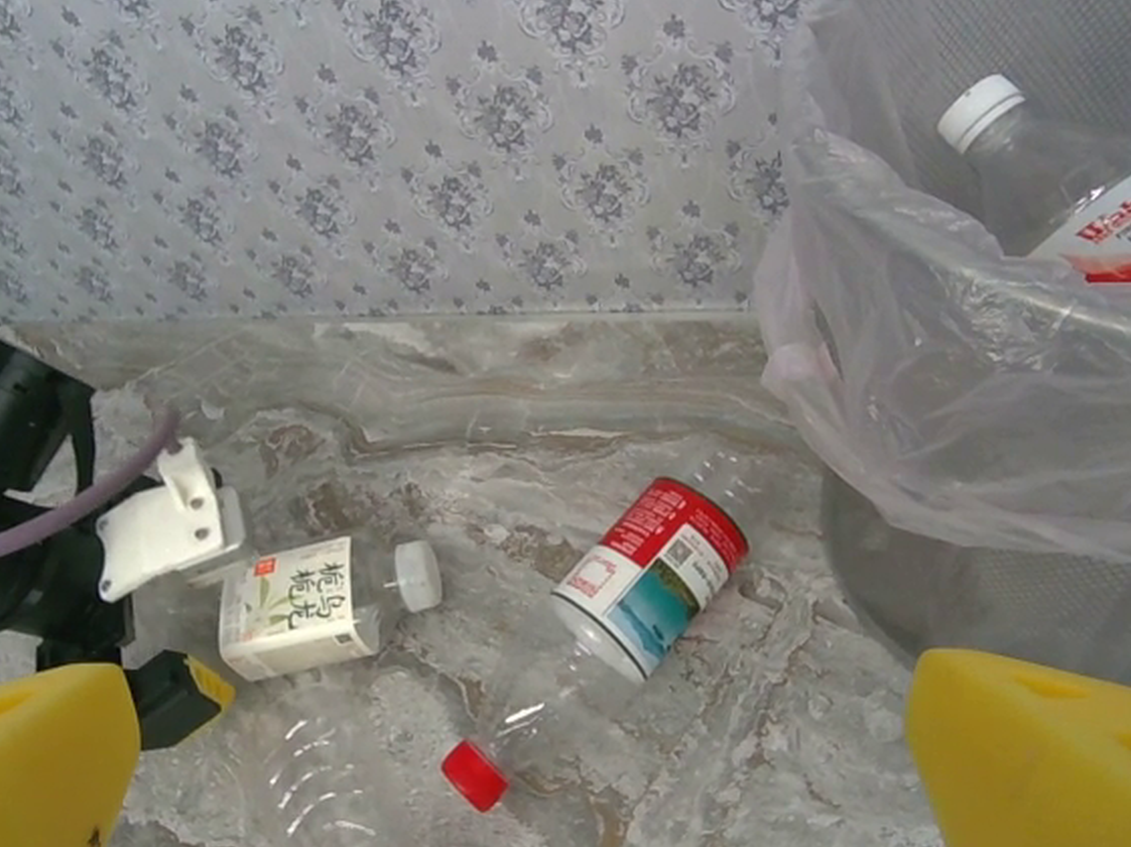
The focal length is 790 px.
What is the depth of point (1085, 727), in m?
0.070
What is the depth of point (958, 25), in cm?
32.6
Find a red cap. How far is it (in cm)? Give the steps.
Pixel: (474, 775)
Endpoints: (452, 754), (499, 801)
Size in the image = sqrt((499 - 452)^2 + (801 - 754)^2) = 66 px
Real size ≈ 3.1 cm
Depth = focal length * real size / size in the image = 790 * 3.1 / 66 = 37.1 cm
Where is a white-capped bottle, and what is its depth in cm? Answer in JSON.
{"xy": [1025, 144], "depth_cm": 33.0}
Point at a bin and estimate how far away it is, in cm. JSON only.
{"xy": [994, 376], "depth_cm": 19.2}
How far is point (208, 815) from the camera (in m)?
0.434
